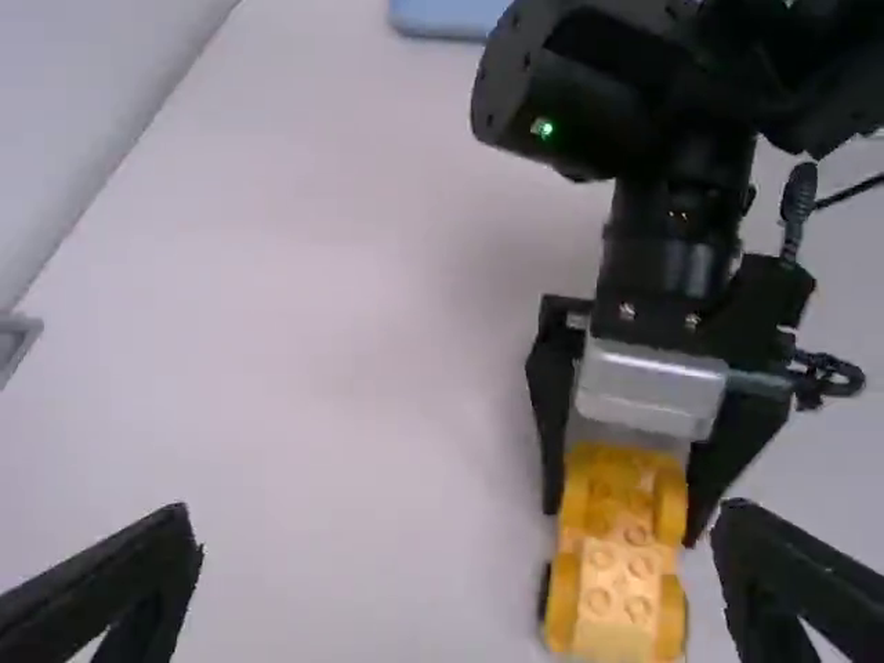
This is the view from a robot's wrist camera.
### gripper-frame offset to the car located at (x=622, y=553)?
2.8 in right, 4.4 in down, 3.7 in forward.

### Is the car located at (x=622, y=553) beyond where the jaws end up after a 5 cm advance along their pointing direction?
Yes.

